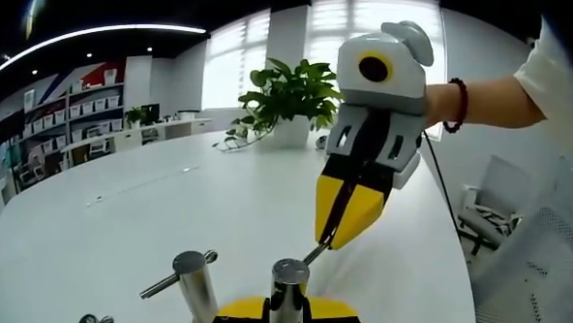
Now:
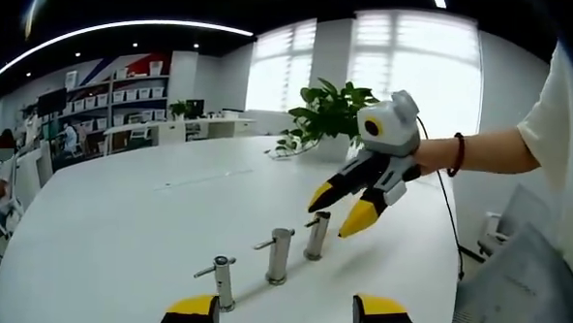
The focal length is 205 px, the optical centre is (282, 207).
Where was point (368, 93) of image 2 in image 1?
[326, 68]
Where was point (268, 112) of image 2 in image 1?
[224, 109]
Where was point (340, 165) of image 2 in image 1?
[300, 150]
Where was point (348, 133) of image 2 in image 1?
[307, 114]
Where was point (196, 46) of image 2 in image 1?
[149, 49]
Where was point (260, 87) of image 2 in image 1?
[216, 85]
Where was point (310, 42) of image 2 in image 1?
[264, 33]
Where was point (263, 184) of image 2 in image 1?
[206, 182]
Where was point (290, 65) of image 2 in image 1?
[245, 58]
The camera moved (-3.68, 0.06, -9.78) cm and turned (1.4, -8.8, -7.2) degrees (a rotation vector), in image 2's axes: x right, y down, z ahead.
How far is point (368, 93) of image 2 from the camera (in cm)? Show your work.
In image 1: (326, 68)
Lens distortion: too large to triangulate
Depth by eye ~ 68.5 cm
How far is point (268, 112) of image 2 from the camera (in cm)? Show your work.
In image 1: (224, 109)
Lens distortion: too large to triangulate
Depth by eye ~ 361.3 cm
